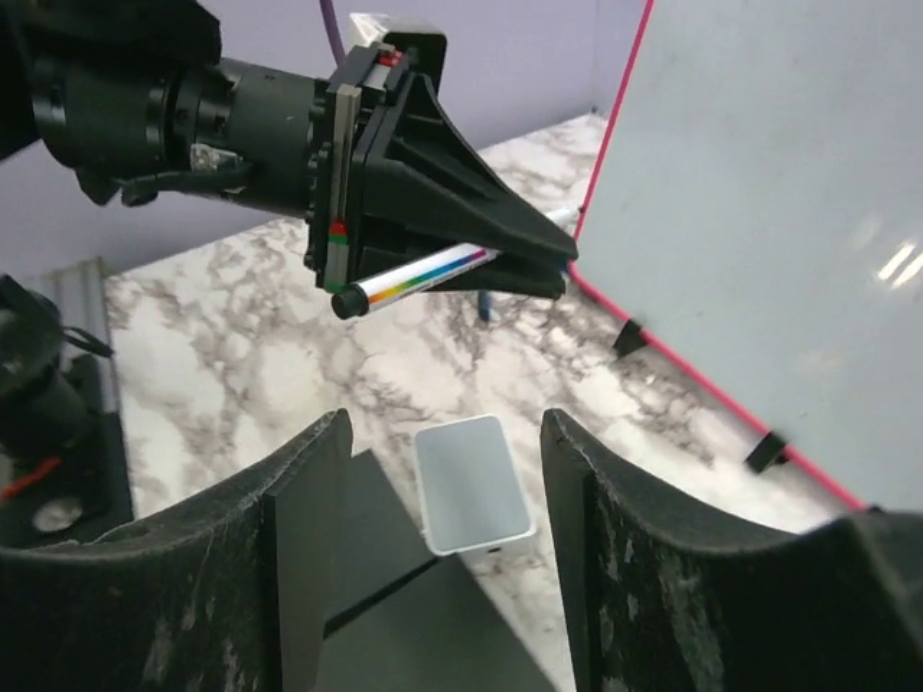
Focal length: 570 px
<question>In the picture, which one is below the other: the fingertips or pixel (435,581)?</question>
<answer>In the picture, pixel (435,581) is below the fingertips.</answer>
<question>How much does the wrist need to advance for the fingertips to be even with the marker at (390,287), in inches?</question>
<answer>About 1.9 inches, forward only.</answer>
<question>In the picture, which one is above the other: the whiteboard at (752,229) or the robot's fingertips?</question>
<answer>The whiteboard at (752,229) appears above the robot's fingertips in the picture.</answer>
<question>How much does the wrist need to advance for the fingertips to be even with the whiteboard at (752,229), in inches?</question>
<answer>About 8.8 inches, forward only.</answer>
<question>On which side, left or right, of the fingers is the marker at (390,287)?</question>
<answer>Should be left.</answer>
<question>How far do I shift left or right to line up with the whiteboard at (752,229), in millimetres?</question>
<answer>Just about 200 millimetres right.</answer>
